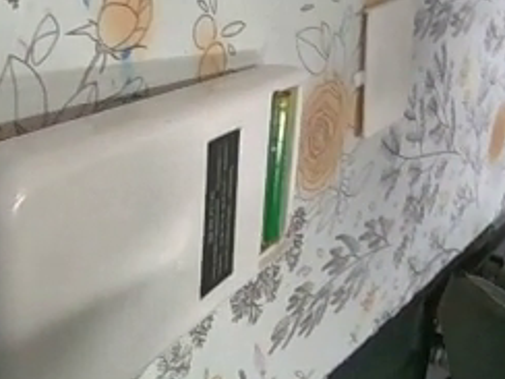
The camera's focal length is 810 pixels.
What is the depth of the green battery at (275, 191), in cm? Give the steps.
Physical size ≈ 4.1 cm
Opposite edges: (272, 246), (283, 93)
Size in the image = sqrt((283 - 272)^2 + (246 - 93)^2) = 153 px
Distance = focal length * physical size / size in the image = 810 * 4.1 / 153 = 21.7 cm
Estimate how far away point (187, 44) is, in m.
0.20
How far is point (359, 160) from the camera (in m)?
0.31
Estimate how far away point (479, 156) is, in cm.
46.7
